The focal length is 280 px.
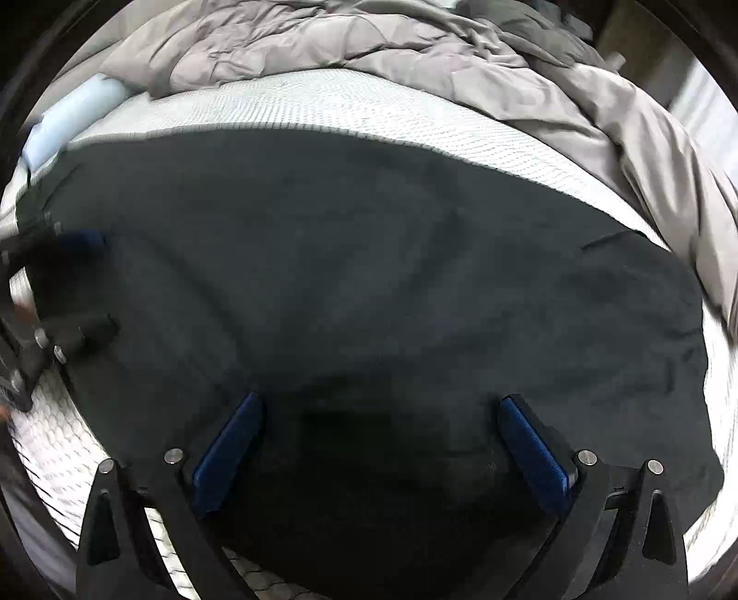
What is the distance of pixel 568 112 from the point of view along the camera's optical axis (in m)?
0.315

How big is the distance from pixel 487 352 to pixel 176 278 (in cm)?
16.1

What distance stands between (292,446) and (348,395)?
2.9 centimetres

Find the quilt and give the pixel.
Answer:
[415, 46]

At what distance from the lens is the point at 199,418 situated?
0.306 ft

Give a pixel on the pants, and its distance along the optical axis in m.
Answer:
(369,259), 0.139 m

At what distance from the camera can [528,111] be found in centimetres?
33.9

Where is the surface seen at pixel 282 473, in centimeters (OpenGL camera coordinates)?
(-3.5, -5.7, -8.8)

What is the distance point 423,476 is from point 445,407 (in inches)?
1.11

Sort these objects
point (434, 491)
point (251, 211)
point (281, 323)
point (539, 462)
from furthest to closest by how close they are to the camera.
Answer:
point (251, 211) > point (281, 323) > point (434, 491) > point (539, 462)

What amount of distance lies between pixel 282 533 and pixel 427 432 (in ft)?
0.221

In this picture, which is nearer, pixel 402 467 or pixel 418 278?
pixel 402 467

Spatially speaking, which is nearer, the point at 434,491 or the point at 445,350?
the point at 434,491

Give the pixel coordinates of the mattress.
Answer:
(323, 102)

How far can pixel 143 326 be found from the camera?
108mm

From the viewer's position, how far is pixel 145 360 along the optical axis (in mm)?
101

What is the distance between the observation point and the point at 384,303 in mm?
126

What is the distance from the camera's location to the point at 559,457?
0.063 meters

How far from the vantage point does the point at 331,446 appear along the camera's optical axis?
95 millimetres

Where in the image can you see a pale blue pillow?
(69, 116)

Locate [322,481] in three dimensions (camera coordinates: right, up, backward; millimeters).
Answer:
(-20, -58, -87)
